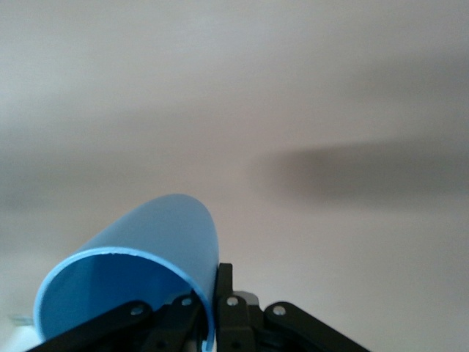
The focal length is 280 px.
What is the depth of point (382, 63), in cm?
25.6
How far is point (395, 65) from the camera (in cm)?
25.3
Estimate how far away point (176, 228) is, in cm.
13.4
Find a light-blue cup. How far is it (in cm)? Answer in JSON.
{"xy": [157, 254], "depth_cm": 10.5}
